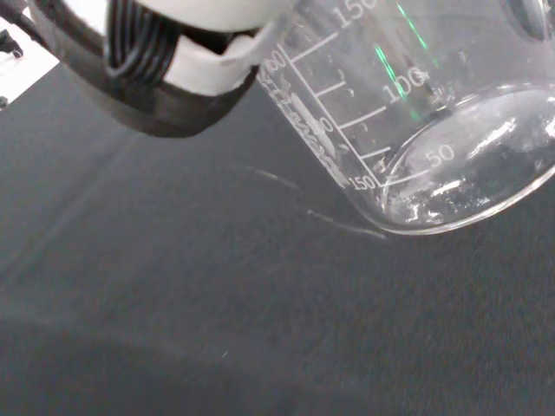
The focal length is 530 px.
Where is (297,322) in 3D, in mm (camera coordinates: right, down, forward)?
(9, 57, 266)

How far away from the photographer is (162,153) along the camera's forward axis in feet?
1.411

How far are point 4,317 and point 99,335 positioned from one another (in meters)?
0.082

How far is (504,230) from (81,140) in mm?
380

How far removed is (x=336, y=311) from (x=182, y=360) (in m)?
0.083

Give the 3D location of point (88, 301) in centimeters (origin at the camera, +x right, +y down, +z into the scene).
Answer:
(-11.8, 5.7, 32.9)

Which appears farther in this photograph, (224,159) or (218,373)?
(224,159)

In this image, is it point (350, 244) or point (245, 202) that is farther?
point (245, 202)

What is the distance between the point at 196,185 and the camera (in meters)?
0.383

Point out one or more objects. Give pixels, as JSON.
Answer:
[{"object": "held beaker", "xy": [425, 120]}]

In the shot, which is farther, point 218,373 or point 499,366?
point 218,373

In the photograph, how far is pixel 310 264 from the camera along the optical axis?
29.1cm

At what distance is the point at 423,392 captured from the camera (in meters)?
0.220

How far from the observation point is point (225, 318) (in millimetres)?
283

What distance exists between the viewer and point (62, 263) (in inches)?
14.44

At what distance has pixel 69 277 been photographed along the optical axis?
0.352 metres

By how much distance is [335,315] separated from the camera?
0.859 ft

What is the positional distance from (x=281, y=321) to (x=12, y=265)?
0.223 meters
